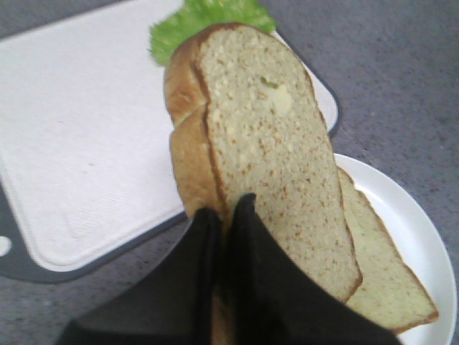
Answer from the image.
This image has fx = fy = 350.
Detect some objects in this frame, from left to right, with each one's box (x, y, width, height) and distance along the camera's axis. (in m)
1. white cutting board: [0, 0, 183, 272]; 0.318 m
2. green lettuce leaf: [151, 0, 125, 65]; 0.375 m
3. white round plate: [336, 155, 121, 190]; 0.285 m

